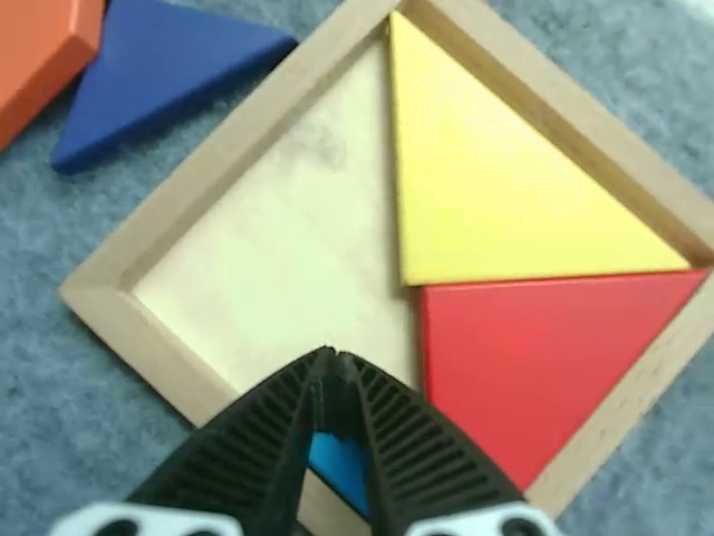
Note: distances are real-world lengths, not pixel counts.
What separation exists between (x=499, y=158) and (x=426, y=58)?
0.098 feet

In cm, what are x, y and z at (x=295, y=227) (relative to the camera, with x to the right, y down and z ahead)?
(-1.9, -1.0, 12.3)

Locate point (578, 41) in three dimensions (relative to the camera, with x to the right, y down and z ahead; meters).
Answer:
(0.054, -0.059, 0.131)

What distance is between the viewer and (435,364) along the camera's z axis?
11.5 cm

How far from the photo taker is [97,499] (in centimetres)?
12.0

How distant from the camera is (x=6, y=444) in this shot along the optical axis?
0.119 meters

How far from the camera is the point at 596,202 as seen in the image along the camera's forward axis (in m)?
0.121

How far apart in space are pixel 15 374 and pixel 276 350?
6.3 centimetres

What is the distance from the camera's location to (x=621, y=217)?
12.0 centimetres

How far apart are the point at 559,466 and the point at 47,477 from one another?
12.0cm

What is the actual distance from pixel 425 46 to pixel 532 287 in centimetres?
6.4

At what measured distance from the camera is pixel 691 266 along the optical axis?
0.122 meters

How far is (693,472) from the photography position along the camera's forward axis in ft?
0.412

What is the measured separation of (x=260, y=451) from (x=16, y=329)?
0.074 metres

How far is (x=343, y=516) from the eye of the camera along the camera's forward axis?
11.5 centimetres

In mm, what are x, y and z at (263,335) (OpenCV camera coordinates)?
(-26, 16, 121)

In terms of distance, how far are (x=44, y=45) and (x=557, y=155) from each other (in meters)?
0.120

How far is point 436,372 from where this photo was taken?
0.115 m
